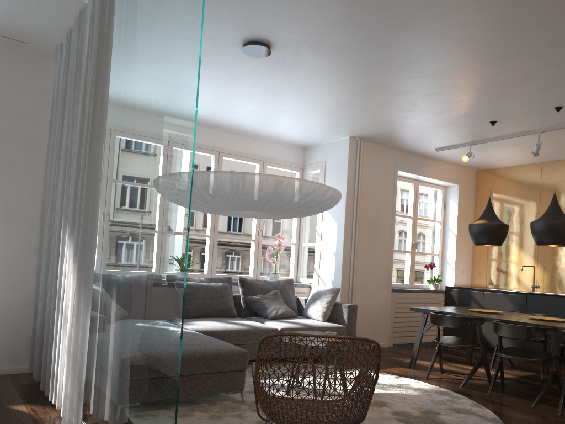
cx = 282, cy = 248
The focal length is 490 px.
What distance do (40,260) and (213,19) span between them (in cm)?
239

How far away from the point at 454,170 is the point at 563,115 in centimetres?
262

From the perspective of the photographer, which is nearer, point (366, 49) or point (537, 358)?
point (366, 49)

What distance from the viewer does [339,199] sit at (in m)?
3.76

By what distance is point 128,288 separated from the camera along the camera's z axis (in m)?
2.53

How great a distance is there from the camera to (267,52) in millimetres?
3921

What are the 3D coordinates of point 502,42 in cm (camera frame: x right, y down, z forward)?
(161, -151, 357)

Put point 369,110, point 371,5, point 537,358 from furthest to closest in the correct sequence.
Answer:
point 369,110, point 537,358, point 371,5

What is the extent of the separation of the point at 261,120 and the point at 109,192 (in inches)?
130

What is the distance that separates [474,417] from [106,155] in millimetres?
3199

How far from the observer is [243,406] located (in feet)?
11.8

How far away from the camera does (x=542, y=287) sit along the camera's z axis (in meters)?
7.02

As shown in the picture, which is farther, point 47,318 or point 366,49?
point 366,49

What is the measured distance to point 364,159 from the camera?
654 centimetres

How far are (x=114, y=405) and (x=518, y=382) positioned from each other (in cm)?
415

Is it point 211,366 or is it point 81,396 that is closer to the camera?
point 81,396

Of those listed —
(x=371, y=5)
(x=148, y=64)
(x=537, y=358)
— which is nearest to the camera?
(x=148, y=64)

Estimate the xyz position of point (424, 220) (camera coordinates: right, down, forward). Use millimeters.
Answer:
(2215, -449, 7638)

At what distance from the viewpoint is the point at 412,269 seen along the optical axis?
294 inches

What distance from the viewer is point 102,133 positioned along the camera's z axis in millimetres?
2858

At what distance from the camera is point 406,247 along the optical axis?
95.6 feet

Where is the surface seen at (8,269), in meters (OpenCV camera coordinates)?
(-2.32, 0.18, 4.13)

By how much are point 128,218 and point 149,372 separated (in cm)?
86
